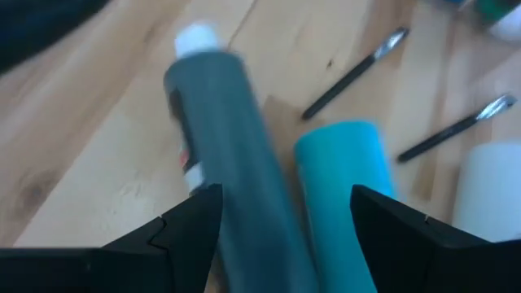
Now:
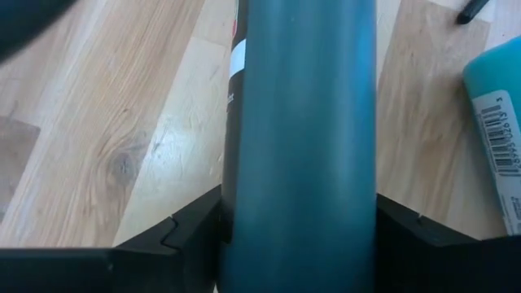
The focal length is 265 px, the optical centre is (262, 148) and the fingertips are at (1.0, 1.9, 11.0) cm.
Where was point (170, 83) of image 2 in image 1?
[88, 141]
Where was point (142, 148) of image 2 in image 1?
[54, 182]
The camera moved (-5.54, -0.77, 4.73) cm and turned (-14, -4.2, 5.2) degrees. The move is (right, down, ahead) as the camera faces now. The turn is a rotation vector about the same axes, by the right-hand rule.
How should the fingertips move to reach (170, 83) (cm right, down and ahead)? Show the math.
Same point in image 1: (88, 141)
Lens distortion: small
With the camera's turn undone = (88, 141) rotated by (14, 4.2, -5.2) degrees = (107, 91)
Shift in x = 107 - 170 = -63 px
Pixels from centre = 107 - 262 = -155 px
Depth = (focal length × move right - pixels from centre × move ahead) / shift = (265 × (-5.54) - (-155) × 4.73) / (-63) = (-1468.1 - (-733.15)) / (-63) = -734.95 / (-63) = 11.7 cm
Right of the camera = (x - centre x) × depth / focal length = (170 - 262) × 11.7 / 265 = -4.1 cm
Down from the camera = (y - centre y) × depth / focal length = (83 - 148) × 11.7 / 265 = -2.9 cm
From the fingertips = (right, down, depth) - fingertips = (-4.1, -2.9, 11.7) - (1.0, 1.9, 11.0) = (-5.1, -4.8, 0.7) cm
Between the fingers? no
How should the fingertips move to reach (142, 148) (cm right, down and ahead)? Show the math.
Same point in image 1: (54, 182)
Lens distortion: small
With the camera's turn undone = (54, 182) rotated by (14, 4.2, -5.2) degrees = (86, 134)
Shift in x = 86 - 142 = -56 px
Pixels from centre = 86 - 262 = -176 px
Depth = (focal length × move right - pixels from centre × move ahead) / shift = (265 × (-5.54) - (-176) × 4.73) / (-56) = (-1468.1 - (-832.48)) / (-56) = -635.62 / (-56) = 11.4 cm
Right of the camera = (x - centre x) × depth / focal length = (142 - 262) × 11.4 / 265 = -5.2 cm
Down from the camera = (y - centre y) × depth / focal length = (148 - 148) × 11.4 / 265 = 0.0 cm
From the fingertips = (right, down, depth) - fingertips = (-5.2, 0.0, 11.4) - (1.0, 1.9, 11.0) = (-6.2, -1.9, 0.4) cm
Between the fingers? no
